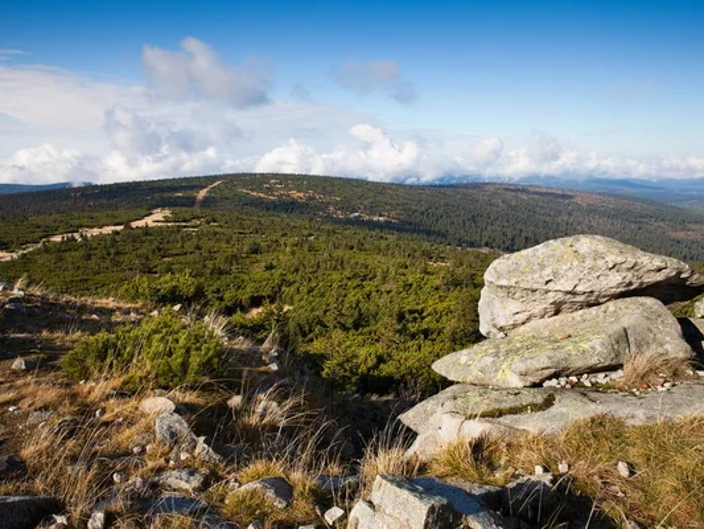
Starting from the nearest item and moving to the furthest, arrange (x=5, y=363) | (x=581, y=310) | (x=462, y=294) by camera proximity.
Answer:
(x=5, y=363) < (x=581, y=310) < (x=462, y=294)

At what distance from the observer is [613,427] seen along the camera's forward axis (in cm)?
517

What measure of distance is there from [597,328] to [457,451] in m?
4.59

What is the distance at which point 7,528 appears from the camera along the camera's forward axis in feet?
9.90

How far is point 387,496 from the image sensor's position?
3169mm

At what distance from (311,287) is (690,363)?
153ft

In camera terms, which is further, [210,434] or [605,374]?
[605,374]

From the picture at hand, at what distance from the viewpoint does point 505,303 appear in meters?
9.93

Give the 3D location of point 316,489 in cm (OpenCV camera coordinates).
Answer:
(-34, 217, 395)

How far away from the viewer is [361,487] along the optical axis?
379cm

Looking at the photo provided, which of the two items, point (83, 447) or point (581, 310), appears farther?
point (581, 310)

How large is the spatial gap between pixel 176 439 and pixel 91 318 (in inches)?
318

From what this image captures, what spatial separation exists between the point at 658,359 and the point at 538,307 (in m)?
2.76

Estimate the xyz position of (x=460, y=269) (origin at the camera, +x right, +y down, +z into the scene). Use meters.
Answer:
(15.33, 0.70, 57.66)

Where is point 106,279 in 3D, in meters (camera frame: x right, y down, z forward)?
(-34.58, 2.19, 58.17)

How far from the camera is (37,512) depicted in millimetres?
3227

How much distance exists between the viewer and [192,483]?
386 centimetres

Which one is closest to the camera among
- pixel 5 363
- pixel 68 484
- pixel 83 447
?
pixel 68 484

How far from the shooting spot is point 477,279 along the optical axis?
5349cm

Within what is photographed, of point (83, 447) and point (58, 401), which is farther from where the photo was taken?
point (58, 401)

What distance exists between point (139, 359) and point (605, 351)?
303 inches

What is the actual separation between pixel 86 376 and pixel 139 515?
11.6 feet

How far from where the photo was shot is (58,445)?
14.1 ft
